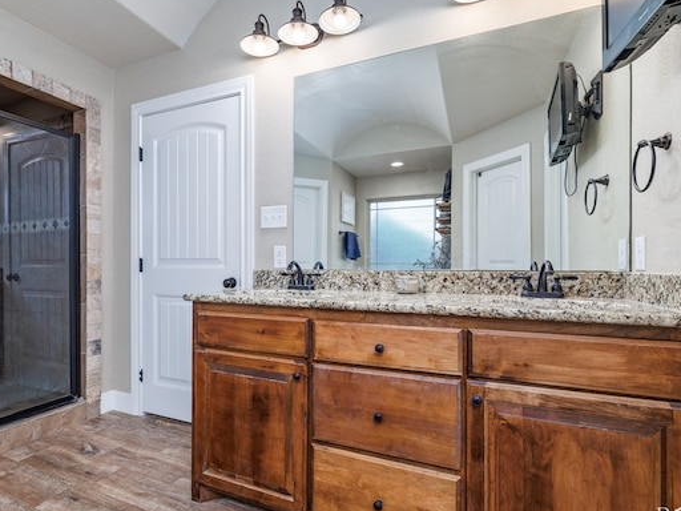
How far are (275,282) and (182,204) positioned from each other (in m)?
0.88

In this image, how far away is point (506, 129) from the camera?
181 cm

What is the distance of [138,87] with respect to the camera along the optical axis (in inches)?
104

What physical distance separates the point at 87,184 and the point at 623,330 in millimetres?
2998

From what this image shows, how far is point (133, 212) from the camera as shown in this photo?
8.50ft

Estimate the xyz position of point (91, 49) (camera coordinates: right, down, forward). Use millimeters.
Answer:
(-1681, -1380, 2493)

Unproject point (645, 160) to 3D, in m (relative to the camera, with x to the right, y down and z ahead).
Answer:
(1.07, -0.33, 1.41)

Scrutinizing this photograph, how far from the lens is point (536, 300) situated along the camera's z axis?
1.49m

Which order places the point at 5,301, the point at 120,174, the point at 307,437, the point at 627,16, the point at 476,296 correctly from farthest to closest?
1. the point at 120,174
2. the point at 5,301
3. the point at 476,296
4. the point at 307,437
5. the point at 627,16

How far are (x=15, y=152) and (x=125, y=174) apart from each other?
0.62 metres

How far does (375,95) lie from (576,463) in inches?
70.3

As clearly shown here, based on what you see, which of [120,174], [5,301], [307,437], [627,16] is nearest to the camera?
[627,16]

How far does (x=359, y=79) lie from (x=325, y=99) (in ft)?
0.70

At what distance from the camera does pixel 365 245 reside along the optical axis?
79.3 inches

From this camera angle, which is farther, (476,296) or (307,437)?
(476,296)

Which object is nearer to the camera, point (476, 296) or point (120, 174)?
point (476, 296)

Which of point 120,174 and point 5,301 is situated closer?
point 5,301

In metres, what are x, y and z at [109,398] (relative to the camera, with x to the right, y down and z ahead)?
(-1.67, 1.03, 2.62)

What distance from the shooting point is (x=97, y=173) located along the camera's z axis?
2.60 m

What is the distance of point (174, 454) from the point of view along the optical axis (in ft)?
6.63

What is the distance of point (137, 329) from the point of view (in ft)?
8.44

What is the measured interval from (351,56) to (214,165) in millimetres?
1039

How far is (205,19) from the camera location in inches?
96.5
